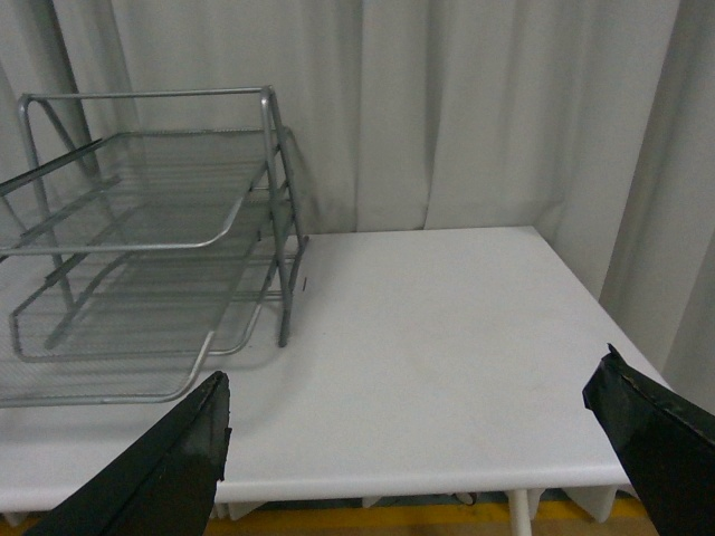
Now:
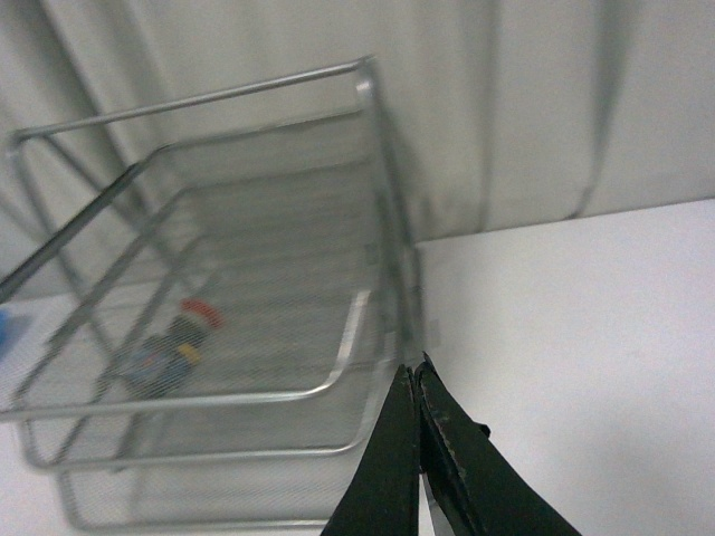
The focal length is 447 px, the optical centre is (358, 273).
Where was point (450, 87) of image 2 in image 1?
[332, 121]
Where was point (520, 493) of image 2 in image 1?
on the gripper
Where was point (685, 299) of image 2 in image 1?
[464, 272]
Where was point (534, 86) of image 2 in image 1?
[386, 129]
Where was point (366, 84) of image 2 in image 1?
[265, 100]
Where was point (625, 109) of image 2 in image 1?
[444, 154]
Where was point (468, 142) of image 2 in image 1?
[344, 161]
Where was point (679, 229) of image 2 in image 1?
[477, 236]
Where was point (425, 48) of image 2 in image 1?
[315, 93]
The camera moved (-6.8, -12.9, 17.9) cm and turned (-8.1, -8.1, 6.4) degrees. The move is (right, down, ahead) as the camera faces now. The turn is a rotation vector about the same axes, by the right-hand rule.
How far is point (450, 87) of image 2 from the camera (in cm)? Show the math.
Match in image 1: (332, 121)
Lens distortion: small
With the camera's turn undone = (332, 121) rotated by (8.1, 8.1, -6.4) degrees = (374, 47)
Disparity in x = 374 − 450 = -76 px
Pixels from centre = 374 − 358 = 16 px
Depth = (focal length × move right − pixels from centre × move ahead) ÷ disparity = (447 × (-6.8) − 16 × 17.9) ÷ (-76) = (-3039.6 − 286.4) ÷ (-76) = -3326 ÷ (-76) = 43.8 cm
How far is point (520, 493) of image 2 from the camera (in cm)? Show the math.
Match in image 1: it moves with the camera, so can't triangulate
Depth ≈ 6.3 cm
